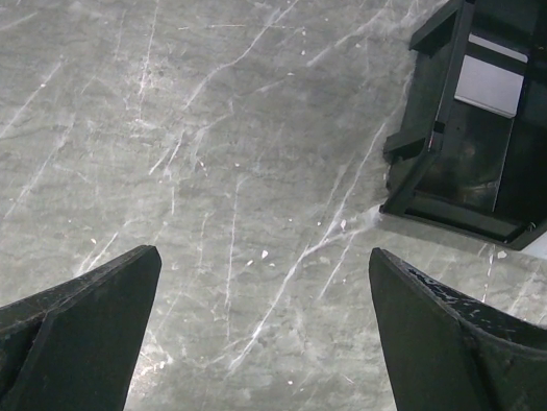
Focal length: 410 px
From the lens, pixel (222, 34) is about 317 millimetres away.
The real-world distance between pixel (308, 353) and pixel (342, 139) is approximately 171 millimetres.
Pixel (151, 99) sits 308 millimetres from the camera.
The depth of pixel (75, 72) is 300 millimetres.
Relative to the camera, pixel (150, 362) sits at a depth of 302 millimetres.
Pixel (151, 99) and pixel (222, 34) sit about 75 millimetres from each other.
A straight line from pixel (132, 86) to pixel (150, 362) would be 206 millimetres long.
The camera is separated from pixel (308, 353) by 319 millimetres.
